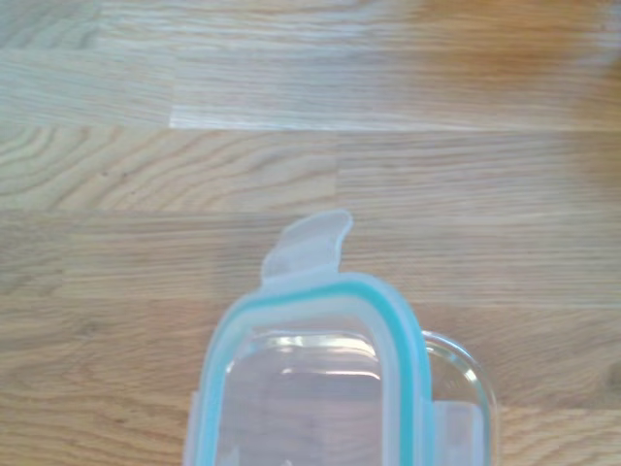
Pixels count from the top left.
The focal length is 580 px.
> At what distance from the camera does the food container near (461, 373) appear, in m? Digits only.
0.305
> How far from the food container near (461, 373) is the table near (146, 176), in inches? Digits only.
8.1
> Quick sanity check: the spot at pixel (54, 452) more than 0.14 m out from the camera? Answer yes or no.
yes
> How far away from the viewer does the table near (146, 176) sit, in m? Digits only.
0.338
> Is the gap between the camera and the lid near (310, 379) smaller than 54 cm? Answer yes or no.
yes
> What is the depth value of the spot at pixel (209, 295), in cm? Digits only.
32.0
